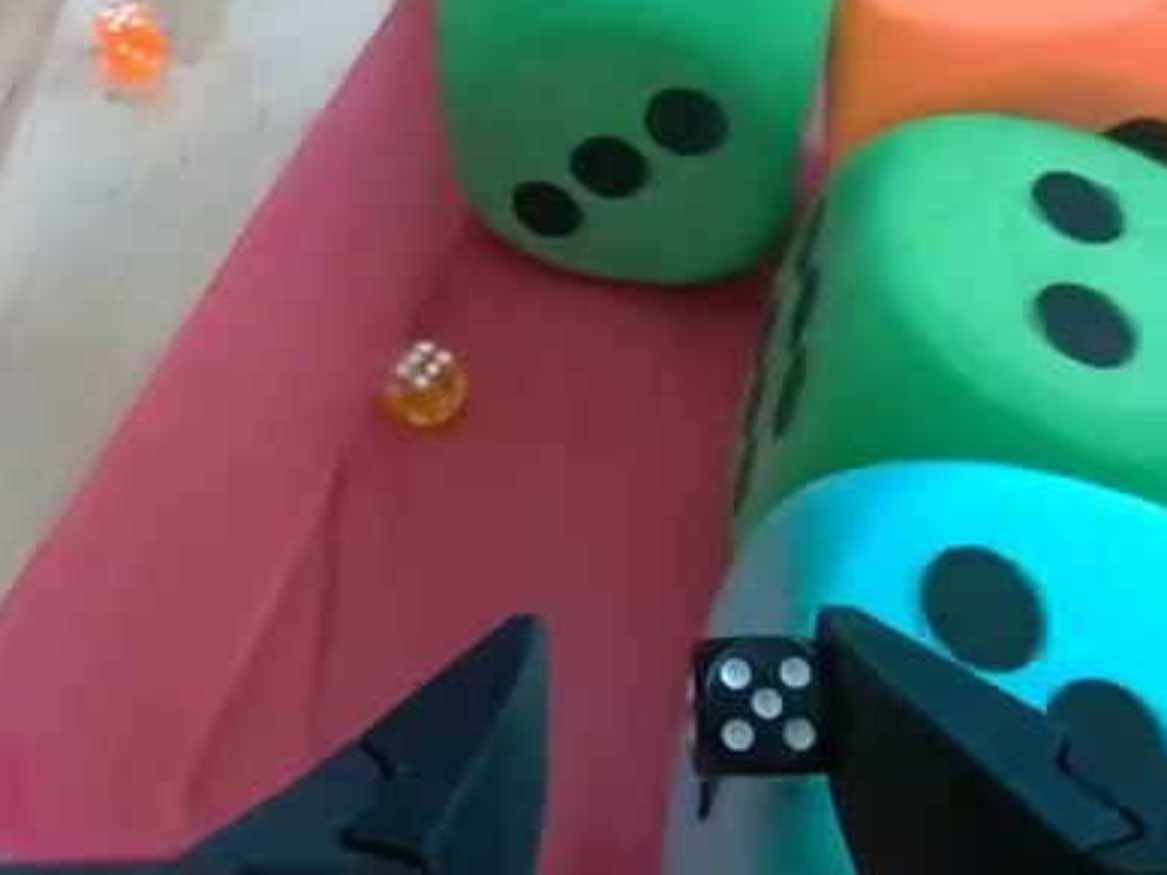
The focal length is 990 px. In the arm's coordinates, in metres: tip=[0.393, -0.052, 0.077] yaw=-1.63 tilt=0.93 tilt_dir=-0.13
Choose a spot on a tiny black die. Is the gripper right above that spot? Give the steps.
Tiny black die: at (762, 705)
Going straight down, the gripper lands at: (703, 669)
Offset right in the image ~ 0.005 m
Offset up in the image ~ -0.005 m
Image right, in the arm's axes = (cos(yaw), sin(yaw)) = (cos(-1.63), sin(-1.63)) = (-0.059, -0.998)
Image up, in the arm's axes = (-sin(yaw), cos(yaw)) = (0.998, -0.059)
Move = offset right * image right + offset up * image up = 0.005 * (-0.059, -0.998) + (-0.005) * (0.998, -0.059) = (-0.005, -0.005) m
Target = tip + move = (0.393, -0.052) + (-0.005, -0.005) = (0.388, -0.057) m
Length of the move = sqrt((-0.005)**2 + (-0.005)**2) = 0.007 m
Lined up (within 0.02 m)? 0.007 < 0.02, so yes
